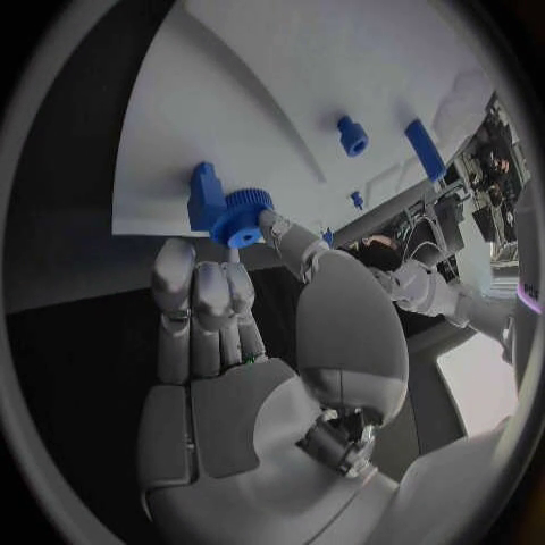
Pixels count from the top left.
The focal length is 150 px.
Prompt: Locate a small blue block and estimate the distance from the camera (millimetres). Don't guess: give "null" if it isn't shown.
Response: x=204, y=190, 66 millimetres

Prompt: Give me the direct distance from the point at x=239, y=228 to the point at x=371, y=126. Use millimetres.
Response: 115 millimetres

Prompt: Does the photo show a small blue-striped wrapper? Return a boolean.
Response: false

